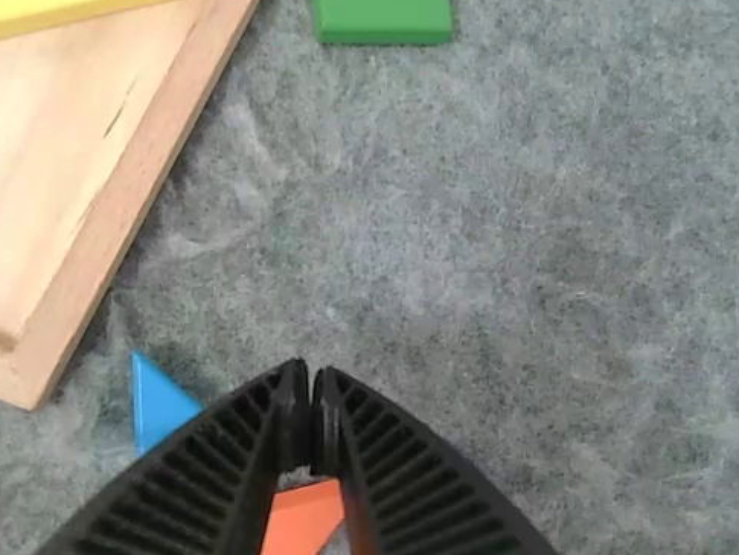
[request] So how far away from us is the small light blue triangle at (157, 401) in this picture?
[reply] approx. 15.3 centimeters
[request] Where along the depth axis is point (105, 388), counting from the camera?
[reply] approx. 15.8 centimeters
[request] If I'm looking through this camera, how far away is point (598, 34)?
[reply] approx. 20.2 centimeters
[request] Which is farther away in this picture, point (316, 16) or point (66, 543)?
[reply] point (316, 16)
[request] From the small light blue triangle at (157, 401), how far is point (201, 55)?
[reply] approx. 8.2 centimeters
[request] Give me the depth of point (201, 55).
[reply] approx. 16.5 centimeters
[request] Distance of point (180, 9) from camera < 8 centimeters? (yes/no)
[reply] no
